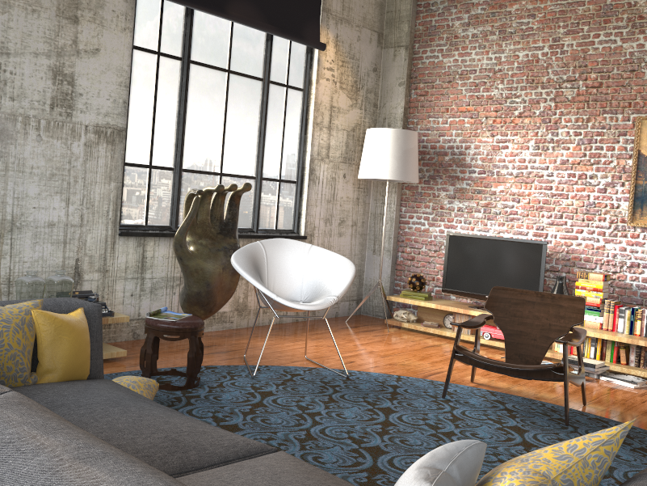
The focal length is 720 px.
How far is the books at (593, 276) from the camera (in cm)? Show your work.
Opposite edges: (576, 274), (610, 278)
Physical span ~ 33.5 cm
Span in pixels = sqrt((610 - 576)**2 + (278 - 274)**2) = 34 px
Distance = focal length * physical span / span in pixels = 720 * 33.5 / 34 = 709.4 cm
